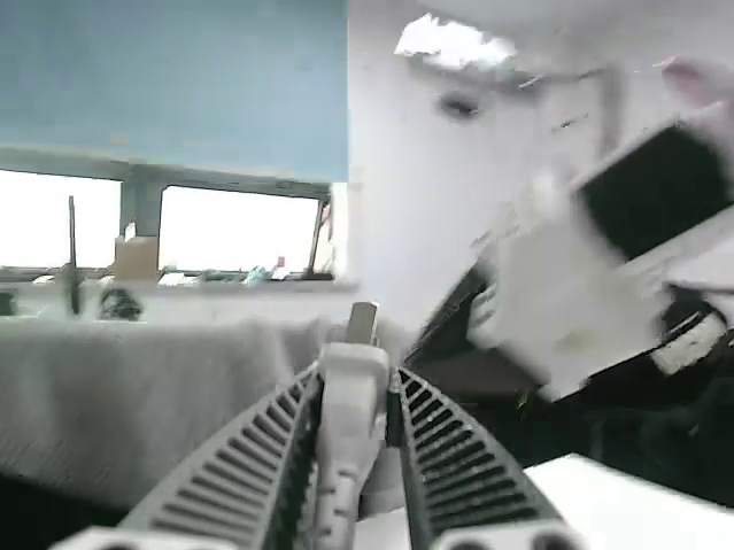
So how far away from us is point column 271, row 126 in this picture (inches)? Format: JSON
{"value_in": 87.3}
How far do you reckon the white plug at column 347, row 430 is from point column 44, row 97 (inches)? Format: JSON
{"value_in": 82.3}
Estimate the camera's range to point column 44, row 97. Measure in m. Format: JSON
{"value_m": 1.765}
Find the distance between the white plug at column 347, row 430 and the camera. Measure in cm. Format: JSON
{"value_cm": 11.0}
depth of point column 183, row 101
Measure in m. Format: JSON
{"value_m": 2.027}
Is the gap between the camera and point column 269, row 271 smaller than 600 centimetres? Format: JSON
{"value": true}
